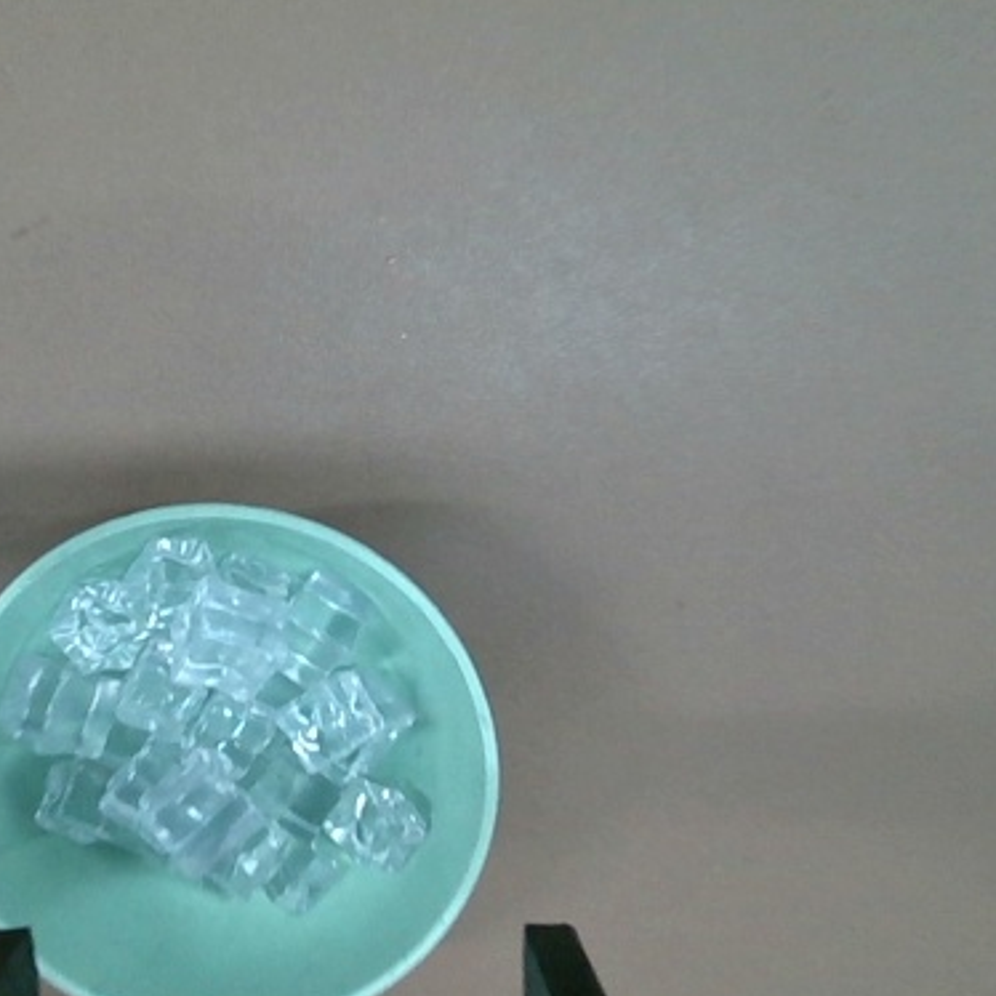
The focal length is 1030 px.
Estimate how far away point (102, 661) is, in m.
0.270
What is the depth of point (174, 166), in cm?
27.0
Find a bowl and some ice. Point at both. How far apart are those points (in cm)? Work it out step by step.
Bowl: pixel (177, 957), depth ≈ 28.2 cm
Ice: pixel (379, 824), depth ≈ 27.8 cm
Gap across the image ≈ 6.7 cm
Depth gap = 28.2 − 27.8 = 0.4 cm
Straight-line distance = √(gap across the image² + depth gap²) = √(6.7² + 0.4²) = 6.7 cm
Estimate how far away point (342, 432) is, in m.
0.283
